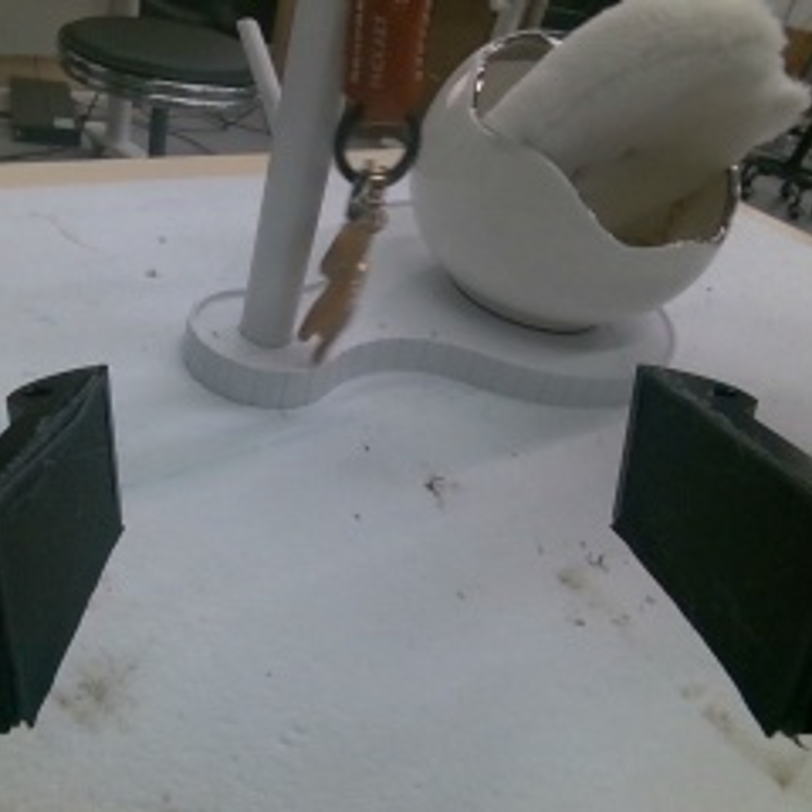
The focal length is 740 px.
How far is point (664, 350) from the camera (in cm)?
33.6
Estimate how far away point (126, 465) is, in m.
0.220
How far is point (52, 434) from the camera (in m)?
0.083
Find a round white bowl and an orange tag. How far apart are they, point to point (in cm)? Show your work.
Round white bowl: pixel (522, 245), depth ≈ 27.8 cm
Orange tag: pixel (380, 49), depth ≈ 19.7 cm
Offset in the image plane ≈ 7.2 cm
Depth offset = 27.8 - 19.7 = 8.1 cm
Distance = sqrt(offset in the image plane^2 + depth offset^2) = sqrt(7.2^2 + 8.1^2) = 10.8 cm
